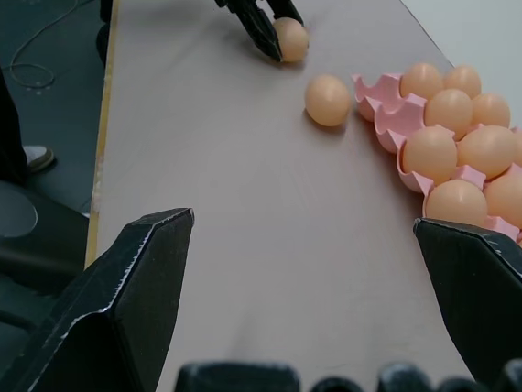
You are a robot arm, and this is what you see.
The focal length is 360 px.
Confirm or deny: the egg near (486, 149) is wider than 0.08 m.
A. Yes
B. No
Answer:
B
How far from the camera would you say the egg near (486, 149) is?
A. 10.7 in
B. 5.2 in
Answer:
A
